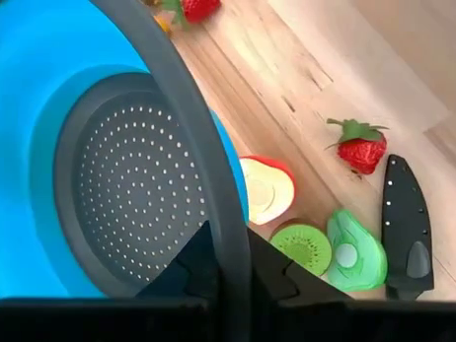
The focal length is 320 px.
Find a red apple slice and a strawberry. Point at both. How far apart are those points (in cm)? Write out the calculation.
Red apple slice: at (270, 186), depth ≈ 25.0 cm
Strawberry: at (361, 143), depth ≈ 22.3 cm
Gap across the image ≈ 6.5 cm
Depth gap = 25.0 − 22.3 = 2.7 cm
Distance = √(gap across the image² + depth gap²) = √(6.5² + 2.7²) = 7.0 cm
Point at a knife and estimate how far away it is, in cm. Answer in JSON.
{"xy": [407, 242], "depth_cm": 22.9}
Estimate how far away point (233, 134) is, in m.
0.293
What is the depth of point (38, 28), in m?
0.140
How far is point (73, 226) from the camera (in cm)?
19.8
